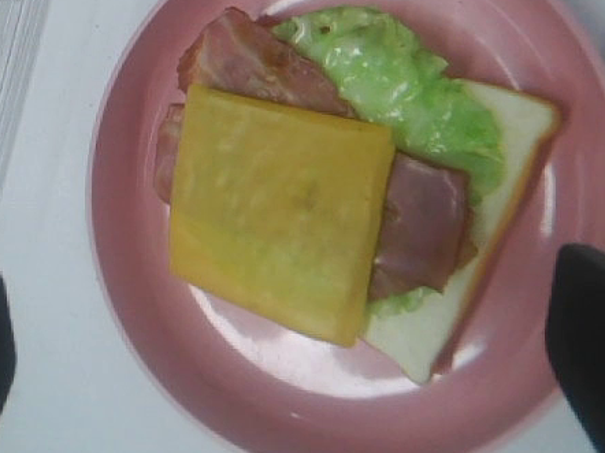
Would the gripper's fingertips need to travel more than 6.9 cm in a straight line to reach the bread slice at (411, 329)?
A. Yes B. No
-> A
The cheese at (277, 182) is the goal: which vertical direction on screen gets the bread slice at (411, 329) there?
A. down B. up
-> B
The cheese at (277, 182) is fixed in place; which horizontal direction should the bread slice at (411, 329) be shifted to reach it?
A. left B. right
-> A
